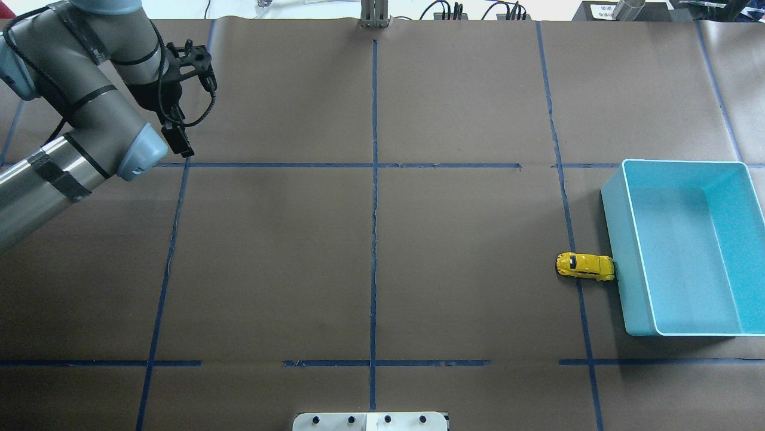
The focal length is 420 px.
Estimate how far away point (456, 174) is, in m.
0.893
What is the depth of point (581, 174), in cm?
89.4
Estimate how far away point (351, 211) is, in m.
0.858
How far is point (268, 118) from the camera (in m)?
0.936
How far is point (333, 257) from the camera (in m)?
0.825
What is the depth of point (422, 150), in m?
0.909
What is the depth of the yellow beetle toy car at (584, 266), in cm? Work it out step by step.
Real size ≈ 11.0 cm
Edges: (555, 262), (614, 269)
Size in the image = √((614 - 555)² + (269 - 262)²) = 59 px
Distance = focal length × real size / size in the image = 420 × 11.0 / 59 = 78.3 cm
